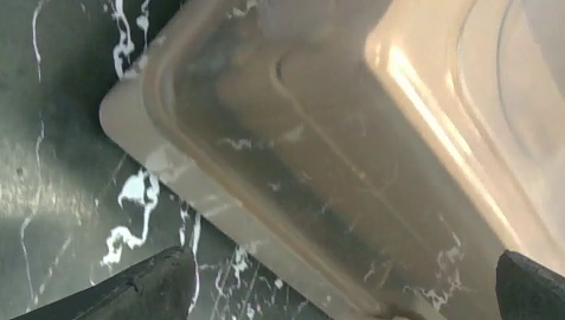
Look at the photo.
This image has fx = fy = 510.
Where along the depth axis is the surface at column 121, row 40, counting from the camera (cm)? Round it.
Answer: 31 cm.
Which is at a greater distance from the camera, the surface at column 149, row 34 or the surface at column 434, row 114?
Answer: The surface at column 149, row 34.
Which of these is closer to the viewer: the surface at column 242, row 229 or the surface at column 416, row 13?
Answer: The surface at column 416, row 13.
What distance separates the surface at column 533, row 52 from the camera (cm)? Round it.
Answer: 20 cm.
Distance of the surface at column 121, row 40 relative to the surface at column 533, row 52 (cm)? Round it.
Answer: 22 cm.
